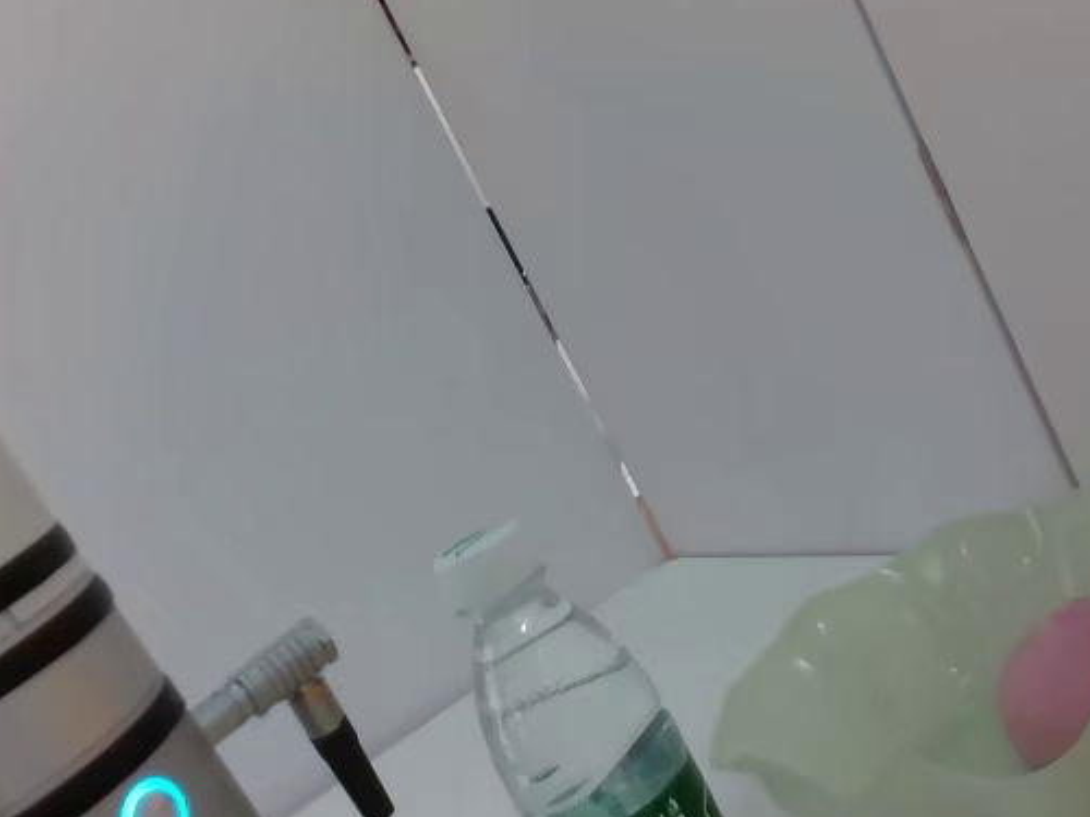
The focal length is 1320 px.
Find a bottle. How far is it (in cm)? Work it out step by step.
Position in the image: (607, 787)
Opposite edges: (522, 813), (676, 732)
Span in the image = √((676 - 522)² + (813 - 732)²) = 174 px
True span ≈ 5.6 cm
Distance = focal length · true span / span in the image = 1320 · 5.6 / 174 = 42.5 cm
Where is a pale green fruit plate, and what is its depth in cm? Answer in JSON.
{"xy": [864, 717], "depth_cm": 53.9}
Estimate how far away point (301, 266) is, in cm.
87.5
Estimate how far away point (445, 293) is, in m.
0.917
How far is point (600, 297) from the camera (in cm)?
87.5
